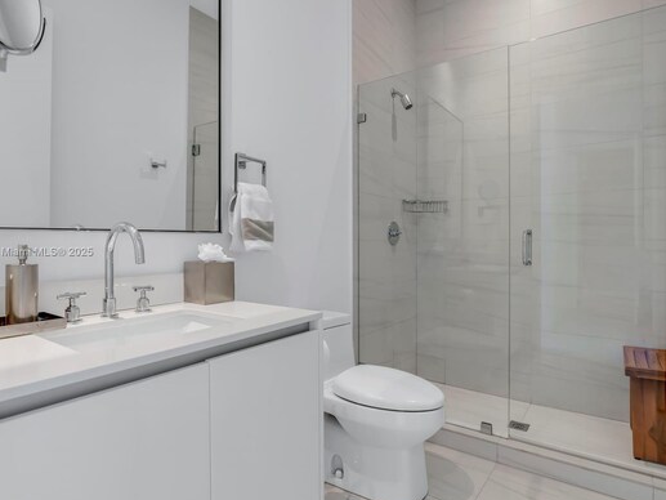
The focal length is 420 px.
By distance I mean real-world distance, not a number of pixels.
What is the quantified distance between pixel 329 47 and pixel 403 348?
1.71 metres

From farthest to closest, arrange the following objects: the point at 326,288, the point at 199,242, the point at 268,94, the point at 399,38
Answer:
the point at 399,38
the point at 326,288
the point at 268,94
the point at 199,242

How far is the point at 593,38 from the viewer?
200cm

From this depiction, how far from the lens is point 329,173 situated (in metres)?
2.19

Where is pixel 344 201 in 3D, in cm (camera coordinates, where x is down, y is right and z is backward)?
(-27, 7, -232)

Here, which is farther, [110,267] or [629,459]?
[629,459]

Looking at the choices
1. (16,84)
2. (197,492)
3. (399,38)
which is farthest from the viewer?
(399,38)

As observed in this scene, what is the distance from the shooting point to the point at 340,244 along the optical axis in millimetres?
2269

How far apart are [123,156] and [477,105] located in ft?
6.03

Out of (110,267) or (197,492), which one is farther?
(110,267)

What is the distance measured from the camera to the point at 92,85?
1226mm

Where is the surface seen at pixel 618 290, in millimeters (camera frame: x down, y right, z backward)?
(193, 1361, -1966)

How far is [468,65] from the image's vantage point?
233 centimetres

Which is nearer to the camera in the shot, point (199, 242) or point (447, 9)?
point (199, 242)

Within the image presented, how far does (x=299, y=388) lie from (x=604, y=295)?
66.8 inches

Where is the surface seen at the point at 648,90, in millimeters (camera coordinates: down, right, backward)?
(-714, 1418, -1860)

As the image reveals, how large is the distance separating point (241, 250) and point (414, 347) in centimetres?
134

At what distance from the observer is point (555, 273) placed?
212cm

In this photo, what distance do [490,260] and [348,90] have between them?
1215 millimetres

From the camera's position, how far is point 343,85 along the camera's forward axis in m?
2.29

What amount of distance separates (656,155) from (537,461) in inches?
57.1

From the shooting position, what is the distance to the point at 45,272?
3.64 feet

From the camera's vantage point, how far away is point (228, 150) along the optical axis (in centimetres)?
161
